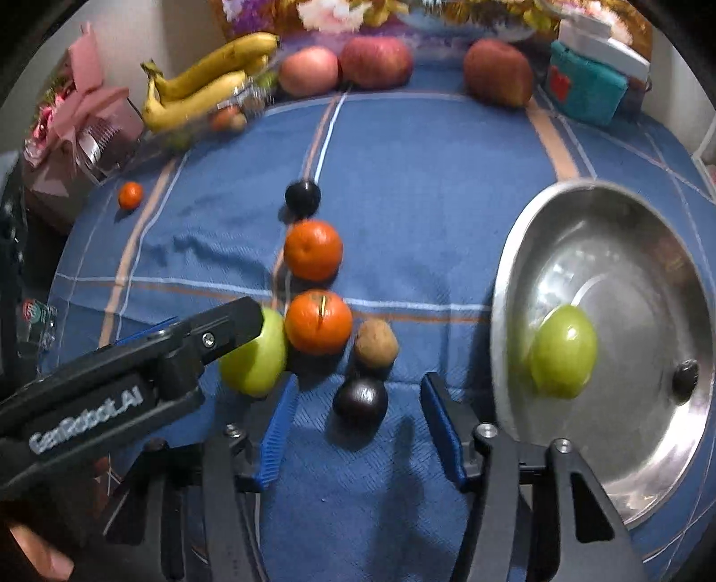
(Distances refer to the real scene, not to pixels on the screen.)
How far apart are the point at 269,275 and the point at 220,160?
173 mm

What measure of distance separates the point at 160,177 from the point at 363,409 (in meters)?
0.376

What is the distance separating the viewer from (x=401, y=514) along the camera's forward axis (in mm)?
122

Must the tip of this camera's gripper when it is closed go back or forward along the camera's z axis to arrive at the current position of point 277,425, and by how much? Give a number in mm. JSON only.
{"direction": "back", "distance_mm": 44}

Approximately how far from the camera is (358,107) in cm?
21.9

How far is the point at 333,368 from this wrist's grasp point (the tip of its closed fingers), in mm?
29

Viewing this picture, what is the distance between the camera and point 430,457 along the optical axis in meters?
0.129

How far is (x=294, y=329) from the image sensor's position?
13.6 cm

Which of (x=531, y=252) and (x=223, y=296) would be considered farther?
(x=223, y=296)

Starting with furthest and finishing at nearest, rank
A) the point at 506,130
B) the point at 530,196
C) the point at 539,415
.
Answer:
1. the point at 506,130
2. the point at 530,196
3. the point at 539,415

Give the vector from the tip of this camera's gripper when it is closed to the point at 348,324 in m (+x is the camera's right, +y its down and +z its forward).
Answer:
(-0.006, -0.028, 0.012)

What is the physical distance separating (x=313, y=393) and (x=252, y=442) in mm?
81

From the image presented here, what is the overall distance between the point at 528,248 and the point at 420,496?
15.0cm

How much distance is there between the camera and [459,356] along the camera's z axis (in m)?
0.141

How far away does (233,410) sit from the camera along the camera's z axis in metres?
0.158

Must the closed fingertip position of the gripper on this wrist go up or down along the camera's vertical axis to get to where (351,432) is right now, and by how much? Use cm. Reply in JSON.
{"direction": "down", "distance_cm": 3.3}

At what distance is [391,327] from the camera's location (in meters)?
0.155

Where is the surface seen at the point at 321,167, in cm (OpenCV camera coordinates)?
(-2.9, -11.3, 20.1)

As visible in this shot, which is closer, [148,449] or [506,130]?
[148,449]

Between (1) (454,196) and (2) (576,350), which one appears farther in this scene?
(1) (454,196)

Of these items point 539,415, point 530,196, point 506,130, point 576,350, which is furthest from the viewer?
point 506,130

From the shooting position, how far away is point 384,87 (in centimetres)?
22.1

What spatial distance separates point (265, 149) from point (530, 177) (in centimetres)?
23.6

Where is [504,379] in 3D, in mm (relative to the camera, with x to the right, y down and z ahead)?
(65, 32, 106)

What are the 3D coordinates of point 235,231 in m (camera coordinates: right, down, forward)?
(-0.097, -0.061, 0.200)

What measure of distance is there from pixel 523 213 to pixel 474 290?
54mm

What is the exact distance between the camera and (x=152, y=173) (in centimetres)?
28.1
